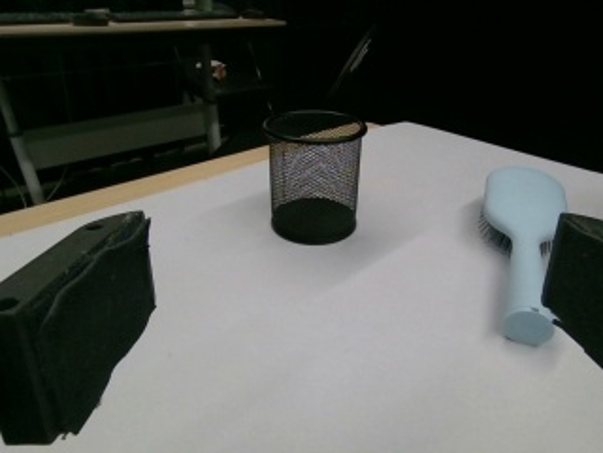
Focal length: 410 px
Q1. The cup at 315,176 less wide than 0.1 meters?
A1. Yep.

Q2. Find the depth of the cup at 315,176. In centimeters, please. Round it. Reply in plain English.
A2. The depth of the cup at 315,176 is 34 centimeters.

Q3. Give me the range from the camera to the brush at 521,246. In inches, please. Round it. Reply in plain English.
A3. The distance between the lens and the brush at 521,246 is 13 inches.

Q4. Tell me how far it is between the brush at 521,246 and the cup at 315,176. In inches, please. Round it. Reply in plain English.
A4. distance from the brush at 521,246 to the cup at 315,176 is roughly 7 inches

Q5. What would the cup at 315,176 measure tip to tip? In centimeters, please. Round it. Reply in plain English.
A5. At full length, the cup at 315,176 measures close to 13 centimeters.

